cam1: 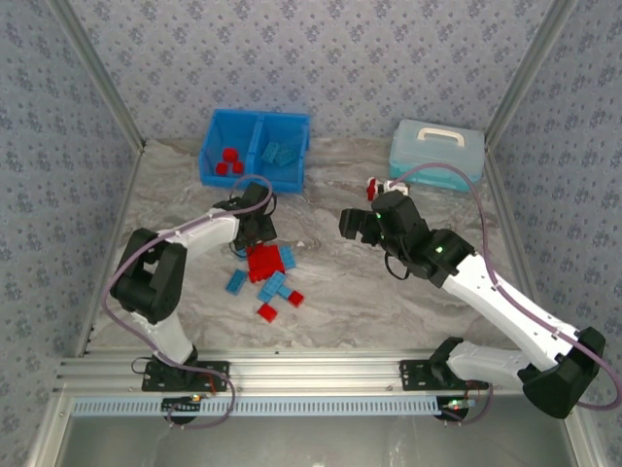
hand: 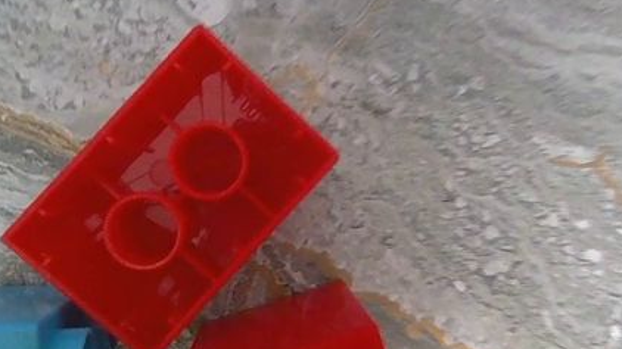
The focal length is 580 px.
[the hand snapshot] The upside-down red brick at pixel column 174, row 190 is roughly 30 millimetres across.
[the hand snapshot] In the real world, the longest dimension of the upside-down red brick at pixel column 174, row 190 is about 46 millimetres.
